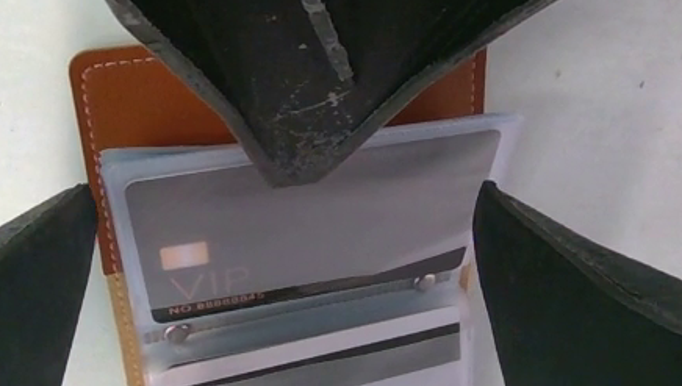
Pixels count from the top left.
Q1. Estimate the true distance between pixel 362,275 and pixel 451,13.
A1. about 10.3cm

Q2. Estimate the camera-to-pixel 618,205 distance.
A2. about 22.4cm

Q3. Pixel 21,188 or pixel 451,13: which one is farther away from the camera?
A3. pixel 21,188

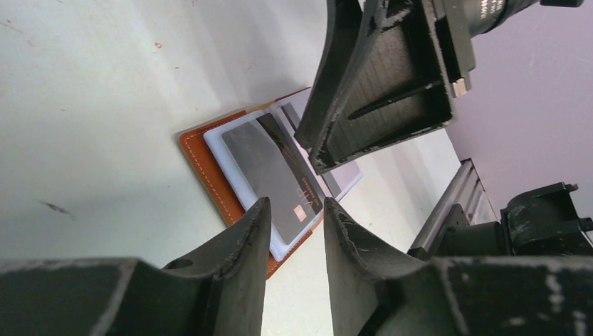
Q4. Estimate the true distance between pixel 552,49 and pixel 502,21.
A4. about 48.6cm

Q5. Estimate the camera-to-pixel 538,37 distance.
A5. about 52.6cm

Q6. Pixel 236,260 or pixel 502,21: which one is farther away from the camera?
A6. pixel 502,21

